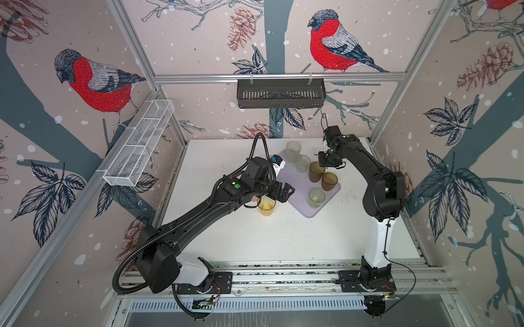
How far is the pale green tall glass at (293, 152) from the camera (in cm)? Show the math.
Physical size ~ 12.8 cm
Edge pixels: (293, 140), (293, 163)
Size in pixels = 163 - 140 = 23 px
Focal length ~ 200 px
Distance = focal length * physical size / size in pixels = 200 * 12.8 / 23 = 111.3 cm
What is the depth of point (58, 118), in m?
0.544
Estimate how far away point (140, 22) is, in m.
0.777
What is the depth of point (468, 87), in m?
0.649
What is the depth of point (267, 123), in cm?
119.0
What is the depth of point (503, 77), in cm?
55.1
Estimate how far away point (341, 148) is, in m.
0.703
